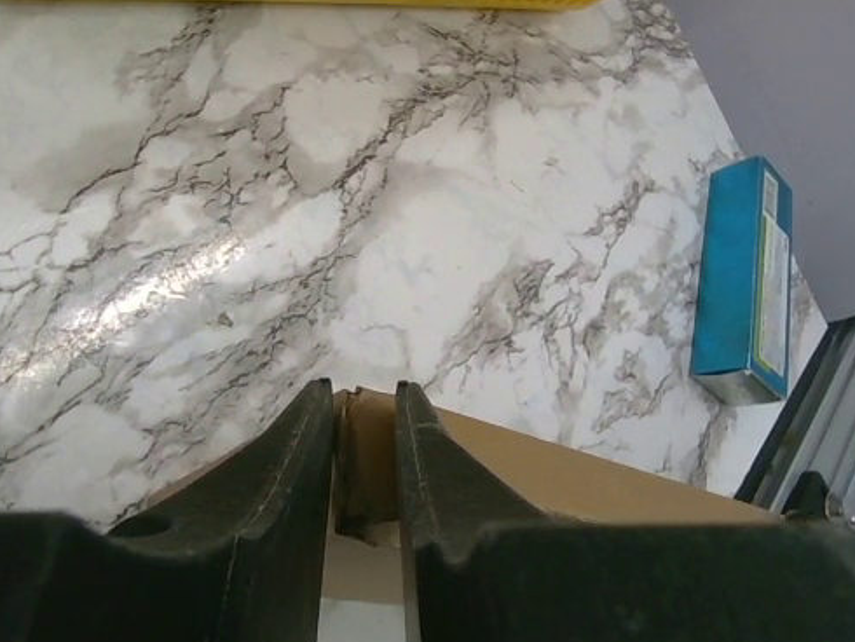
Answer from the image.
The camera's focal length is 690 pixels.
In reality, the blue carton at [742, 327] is 61 mm wide.
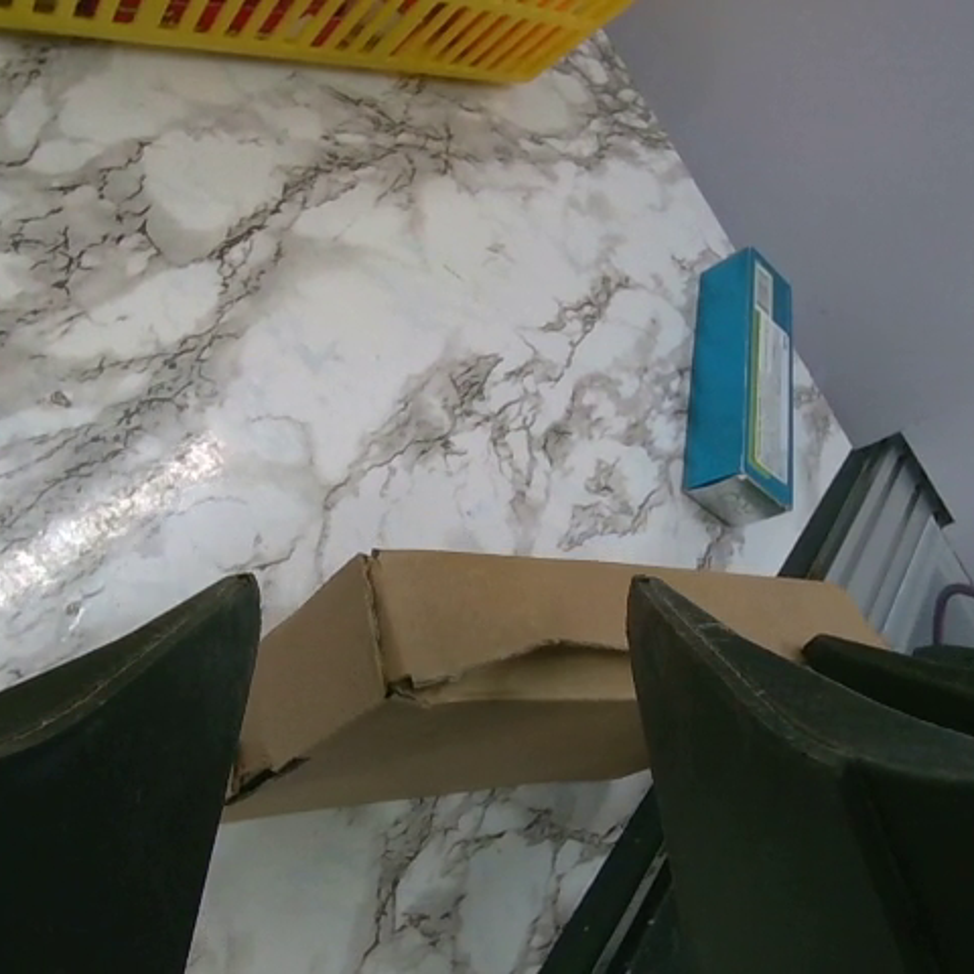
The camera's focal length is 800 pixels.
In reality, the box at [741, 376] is 63 mm wide.
